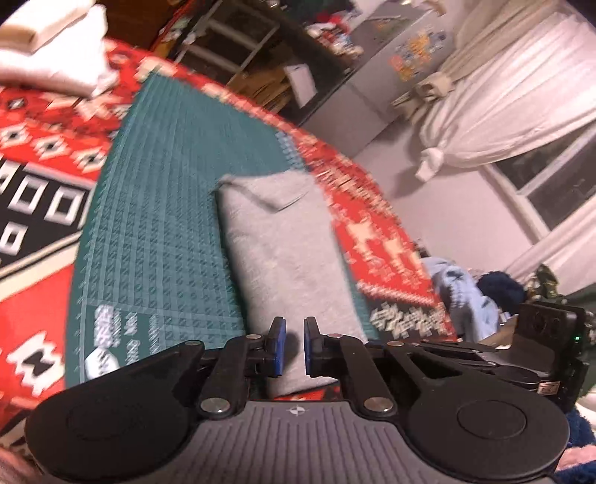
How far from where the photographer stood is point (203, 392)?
0.063 meters

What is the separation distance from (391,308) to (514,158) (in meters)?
1.588

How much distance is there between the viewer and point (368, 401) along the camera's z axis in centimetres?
5.9

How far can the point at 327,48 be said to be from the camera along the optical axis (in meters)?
1.288

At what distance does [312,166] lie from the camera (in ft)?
1.627

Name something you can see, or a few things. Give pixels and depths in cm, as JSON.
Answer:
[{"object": "green cutting mat", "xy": [160, 223], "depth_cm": 19.6}, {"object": "grey knit garment", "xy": [283, 253], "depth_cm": 22.3}]

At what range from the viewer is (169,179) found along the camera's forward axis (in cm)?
22.8

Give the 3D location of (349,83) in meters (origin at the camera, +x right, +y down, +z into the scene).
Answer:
(0.321, -1.094, 1.458)

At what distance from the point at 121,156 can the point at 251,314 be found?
18.1 centimetres

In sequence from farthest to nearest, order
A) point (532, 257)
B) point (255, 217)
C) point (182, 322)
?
point (532, 257) → point (255, 217) → point (182, 322)

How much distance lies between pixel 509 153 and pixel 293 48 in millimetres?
1478

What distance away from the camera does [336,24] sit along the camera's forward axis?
1260 millimetres

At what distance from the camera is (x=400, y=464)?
0.039 m

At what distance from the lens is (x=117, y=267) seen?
0.499 feet

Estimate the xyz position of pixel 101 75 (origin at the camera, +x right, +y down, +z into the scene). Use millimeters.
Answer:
(-229, -215, 206)

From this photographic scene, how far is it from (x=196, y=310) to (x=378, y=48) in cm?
182.7

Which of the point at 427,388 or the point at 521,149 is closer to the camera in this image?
the point at 427,388

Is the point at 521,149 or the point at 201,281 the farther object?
the point at 521,149
